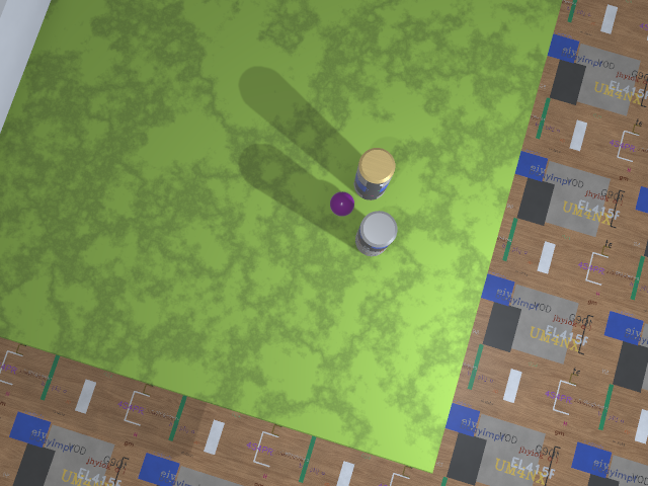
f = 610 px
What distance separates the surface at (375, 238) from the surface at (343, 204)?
12.3 cm
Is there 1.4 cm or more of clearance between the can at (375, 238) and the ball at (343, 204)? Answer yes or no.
yes
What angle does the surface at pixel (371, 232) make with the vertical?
89 deg
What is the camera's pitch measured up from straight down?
7 deg
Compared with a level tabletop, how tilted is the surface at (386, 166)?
1 deg
